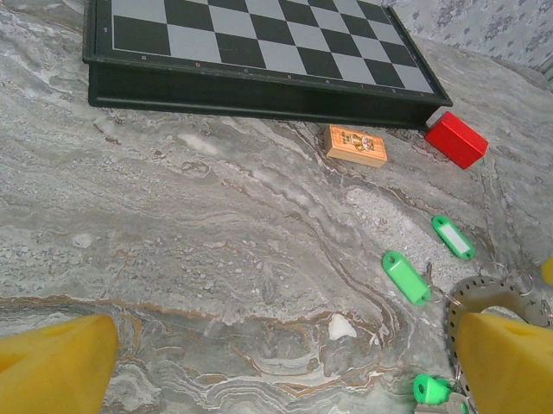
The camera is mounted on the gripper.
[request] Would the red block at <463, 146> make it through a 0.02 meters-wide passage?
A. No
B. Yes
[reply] A
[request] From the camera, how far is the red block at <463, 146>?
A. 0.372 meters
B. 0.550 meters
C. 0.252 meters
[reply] A
